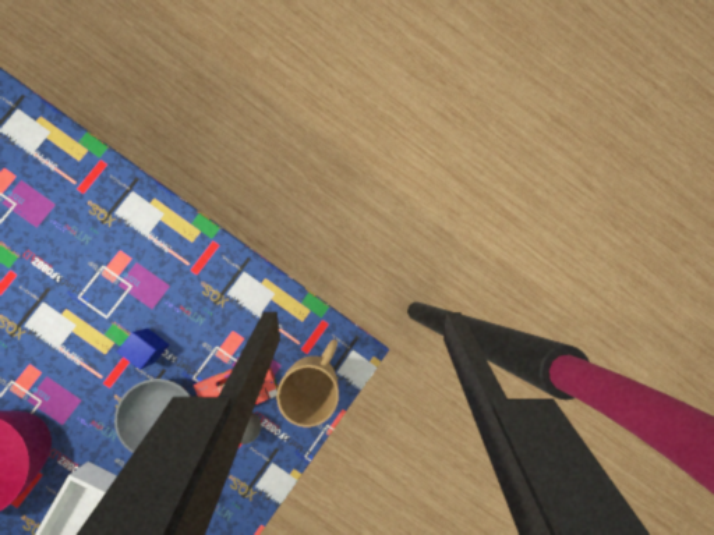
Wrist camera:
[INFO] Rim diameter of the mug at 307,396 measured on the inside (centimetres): 7.6 cm
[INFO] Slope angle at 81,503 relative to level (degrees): 0 deg
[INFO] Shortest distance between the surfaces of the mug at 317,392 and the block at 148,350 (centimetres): 18.9 cm
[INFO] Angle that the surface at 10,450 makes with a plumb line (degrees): 90 deg
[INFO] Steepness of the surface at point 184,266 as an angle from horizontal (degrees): 0 deg
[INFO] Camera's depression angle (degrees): 86 deg
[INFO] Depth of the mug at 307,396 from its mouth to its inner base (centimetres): 7.8 cm
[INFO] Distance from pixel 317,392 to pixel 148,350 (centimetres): 25.5 cm
